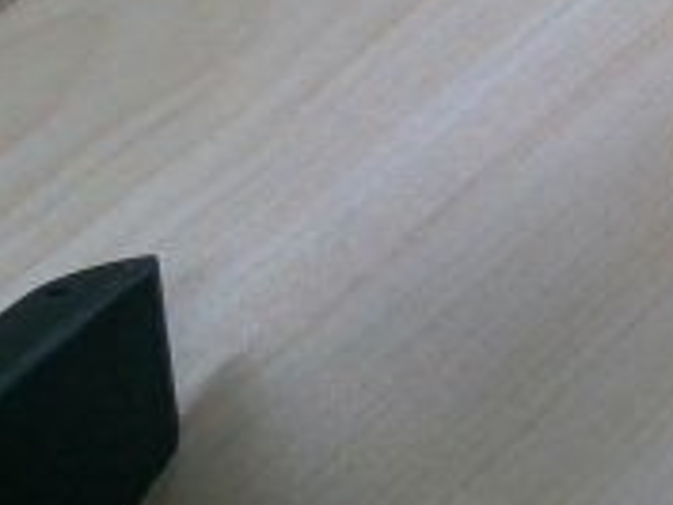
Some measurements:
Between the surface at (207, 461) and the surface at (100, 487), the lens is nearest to the surface at (100, 487).
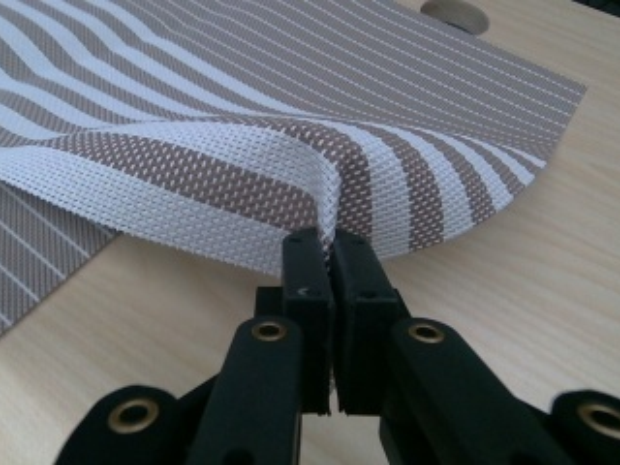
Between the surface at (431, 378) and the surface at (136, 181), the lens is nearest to the surface at (431, 378).
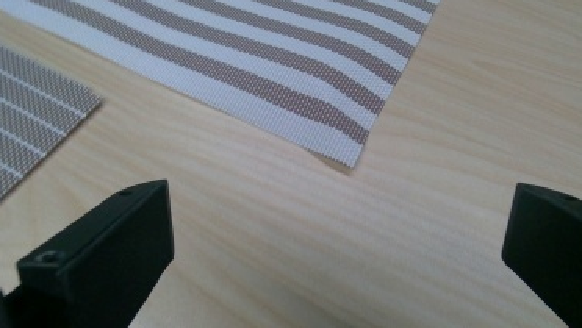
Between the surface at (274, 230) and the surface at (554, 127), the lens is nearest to the surface at (274, 230).
